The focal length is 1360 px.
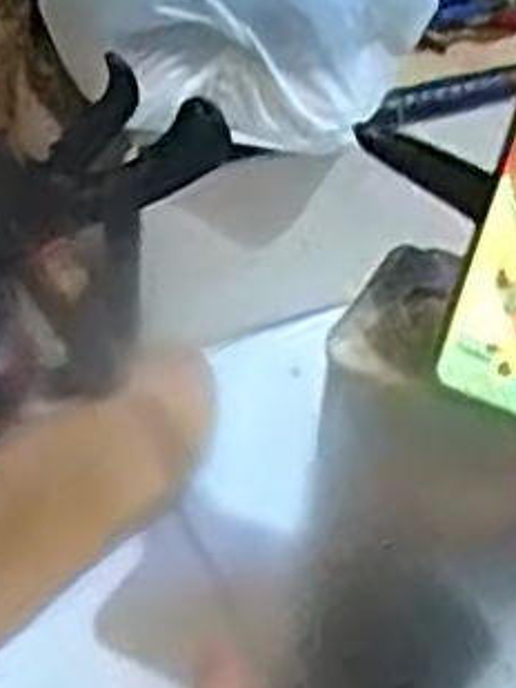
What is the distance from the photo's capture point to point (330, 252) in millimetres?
944

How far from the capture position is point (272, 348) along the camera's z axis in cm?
93.9

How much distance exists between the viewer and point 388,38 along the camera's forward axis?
878 millimetres

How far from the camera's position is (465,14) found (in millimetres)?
970

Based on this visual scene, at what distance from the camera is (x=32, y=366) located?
0.789 metres

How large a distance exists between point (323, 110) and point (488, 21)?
22.0 centimetres

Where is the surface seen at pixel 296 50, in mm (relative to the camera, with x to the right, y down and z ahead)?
(24, -178, 813)

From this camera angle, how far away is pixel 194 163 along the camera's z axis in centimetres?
72.1

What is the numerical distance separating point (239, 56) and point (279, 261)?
16.9 centimetres

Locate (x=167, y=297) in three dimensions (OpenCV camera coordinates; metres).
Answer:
(-0.064, -0.033, 0.965)

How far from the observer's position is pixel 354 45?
83.8 cm

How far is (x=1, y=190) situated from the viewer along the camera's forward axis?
71.5 centimetres

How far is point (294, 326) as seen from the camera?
94.0 cm

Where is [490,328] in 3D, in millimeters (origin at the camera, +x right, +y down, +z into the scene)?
(97, -7, 577)

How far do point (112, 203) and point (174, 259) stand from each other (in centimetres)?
21.5

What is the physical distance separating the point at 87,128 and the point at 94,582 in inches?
10.50

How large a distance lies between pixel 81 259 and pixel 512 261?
1.299 feet

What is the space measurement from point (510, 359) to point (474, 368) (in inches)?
0.61
